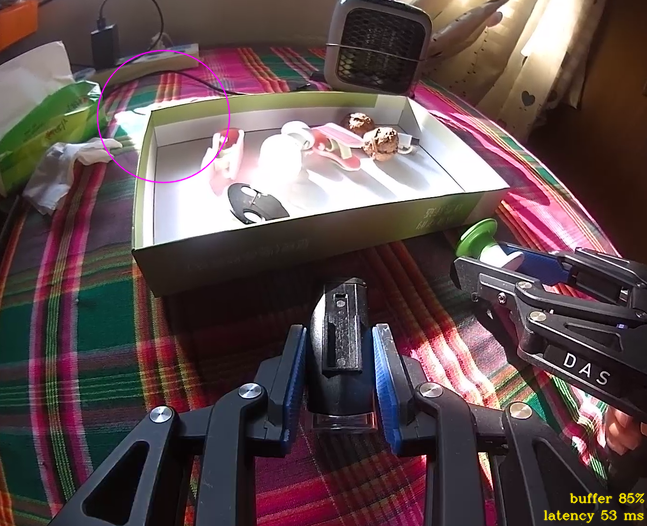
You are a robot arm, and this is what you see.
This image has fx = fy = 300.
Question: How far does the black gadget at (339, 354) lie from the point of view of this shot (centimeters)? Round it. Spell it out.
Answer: Eleven centimetres

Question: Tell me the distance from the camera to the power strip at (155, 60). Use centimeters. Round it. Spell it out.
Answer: Thirty centimetres

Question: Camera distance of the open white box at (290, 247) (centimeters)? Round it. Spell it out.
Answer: Fourteen centimetres

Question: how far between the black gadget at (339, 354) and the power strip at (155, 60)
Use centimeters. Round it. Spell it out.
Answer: Forty-five centimetres

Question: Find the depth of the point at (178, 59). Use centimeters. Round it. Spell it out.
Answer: Thirty-two centimetres

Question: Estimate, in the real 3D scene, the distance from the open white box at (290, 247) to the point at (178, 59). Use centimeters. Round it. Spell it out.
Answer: Thirty-nine centimetres

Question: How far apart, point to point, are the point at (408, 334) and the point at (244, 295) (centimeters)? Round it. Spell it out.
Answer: Eight centimetres

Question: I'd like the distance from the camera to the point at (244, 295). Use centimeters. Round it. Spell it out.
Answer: Fourteen centimetres

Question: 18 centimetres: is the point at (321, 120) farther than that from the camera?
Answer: Yes

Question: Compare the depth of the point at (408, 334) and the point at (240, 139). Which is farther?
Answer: The point at (240, 139)

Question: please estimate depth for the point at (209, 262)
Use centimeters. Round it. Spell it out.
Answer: Thirteen centimetres

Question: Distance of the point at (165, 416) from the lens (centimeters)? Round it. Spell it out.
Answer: Seven centimetres

